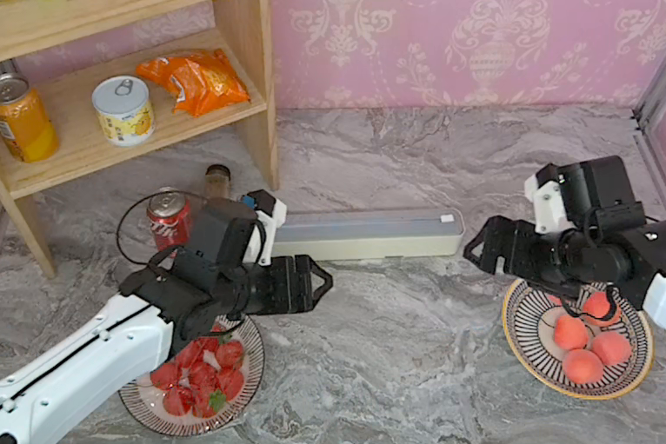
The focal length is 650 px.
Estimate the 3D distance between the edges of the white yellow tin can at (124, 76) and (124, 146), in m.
0.097
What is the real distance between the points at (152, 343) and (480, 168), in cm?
75.0
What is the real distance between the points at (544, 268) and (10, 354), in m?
0.740
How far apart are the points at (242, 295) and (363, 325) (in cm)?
31.2
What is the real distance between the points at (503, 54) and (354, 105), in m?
0.290
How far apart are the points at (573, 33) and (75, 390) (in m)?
0.990
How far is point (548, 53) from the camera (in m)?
1.159
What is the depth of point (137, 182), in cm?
114.5
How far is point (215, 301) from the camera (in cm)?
64.0
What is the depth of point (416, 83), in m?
1.217
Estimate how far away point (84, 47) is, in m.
1.154
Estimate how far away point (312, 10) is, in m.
1.087
